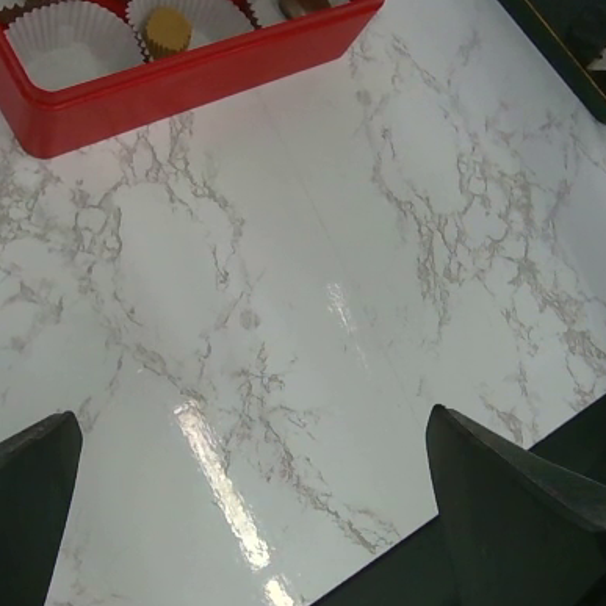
**Question:** During a right-to-left gripper sweep in the camera's view, is the paper cup @ 68,44 reached after or before the gripper's present spot? Answer in JSON.
**Answer:** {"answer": "after"}

**Question:** Is it true that the paper cup @ 68,44 is anywhere but the left half of the image? Answer in JSON.
**Answer:** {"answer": "no"}

